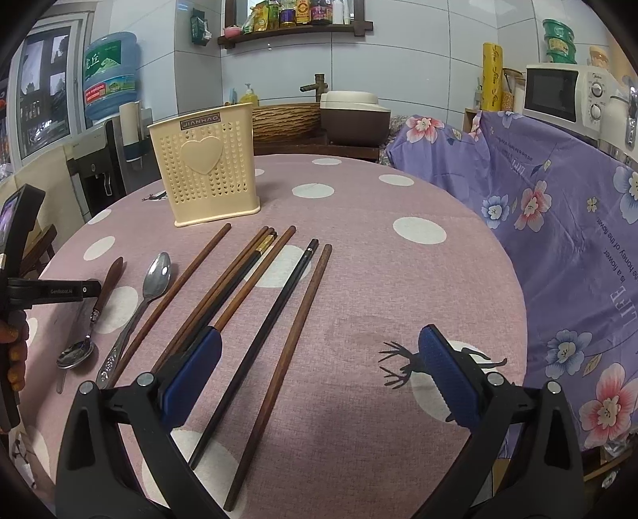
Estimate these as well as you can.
Prompt: How far are the spot at column 151, row 269 and the spot at column 145, row 366 from each other (inches)? Reply in plain English.
Response: A straight line from the spot at column 151, row 269 to the spot at column 145, row 366 would be 4.1 inches long.

Prompt: Tell me if the spot at column 154, row 362 is nearer to the camera than 10 inches. True or false?
Response: True

Prompt: Depth to the spot at column 145, row 366, please. (Unit: inches) Reply in plain English.
Response: The distance between the camera and the spot at column 145, row 366 comes out to 5.4 inches.

